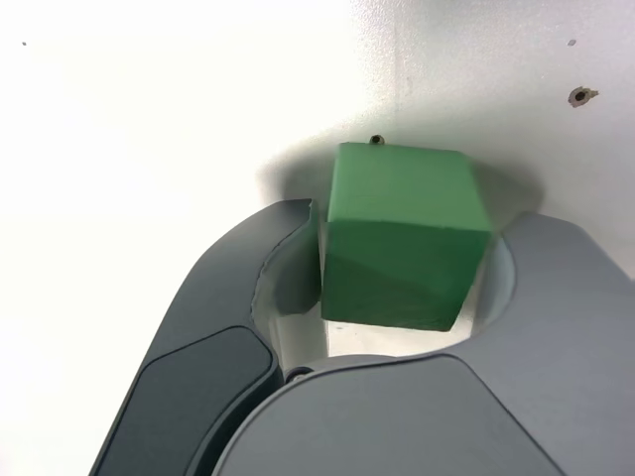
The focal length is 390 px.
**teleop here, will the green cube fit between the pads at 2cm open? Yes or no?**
no

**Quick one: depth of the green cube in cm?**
9.3cm

